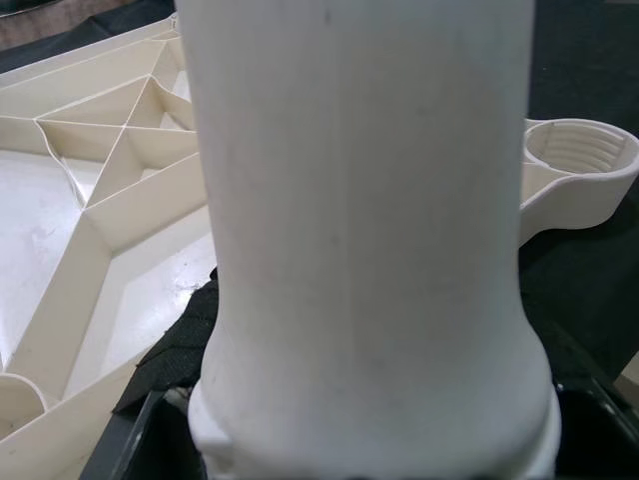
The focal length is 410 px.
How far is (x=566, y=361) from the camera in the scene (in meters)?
0.066

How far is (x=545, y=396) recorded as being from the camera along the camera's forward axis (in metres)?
0.061

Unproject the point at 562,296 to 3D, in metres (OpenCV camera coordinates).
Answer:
(0.102, 0.024, 0.175)

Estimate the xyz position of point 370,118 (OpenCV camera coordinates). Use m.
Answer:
(0.005, -0.014, 0.047)

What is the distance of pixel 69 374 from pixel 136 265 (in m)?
0.060

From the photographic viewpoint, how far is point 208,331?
7.0 cm

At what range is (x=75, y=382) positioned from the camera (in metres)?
0.165

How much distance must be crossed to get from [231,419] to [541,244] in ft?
0.603

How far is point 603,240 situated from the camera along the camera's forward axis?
19.3 cm

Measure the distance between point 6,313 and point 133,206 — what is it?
0.250ft

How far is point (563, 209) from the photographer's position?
18.8 cm

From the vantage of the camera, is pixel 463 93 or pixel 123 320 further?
pixel 123 320

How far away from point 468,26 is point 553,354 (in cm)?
5.3

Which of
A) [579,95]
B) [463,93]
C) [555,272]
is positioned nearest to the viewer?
[463,93]

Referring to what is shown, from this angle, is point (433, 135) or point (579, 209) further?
point (579, 209)

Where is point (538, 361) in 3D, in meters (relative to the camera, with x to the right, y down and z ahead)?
(0.033, 0.018, 0.062)

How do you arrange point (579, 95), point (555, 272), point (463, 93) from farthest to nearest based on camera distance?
point (579, 95)
point (555, 272)
point (463, 93)

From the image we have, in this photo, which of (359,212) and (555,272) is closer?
(359,212)

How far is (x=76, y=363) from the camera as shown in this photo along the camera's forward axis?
17.3cm

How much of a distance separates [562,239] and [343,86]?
0.189 metres

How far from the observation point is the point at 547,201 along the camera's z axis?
18.0 cm

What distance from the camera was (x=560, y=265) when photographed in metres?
0.186

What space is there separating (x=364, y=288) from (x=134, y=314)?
16.6 cm
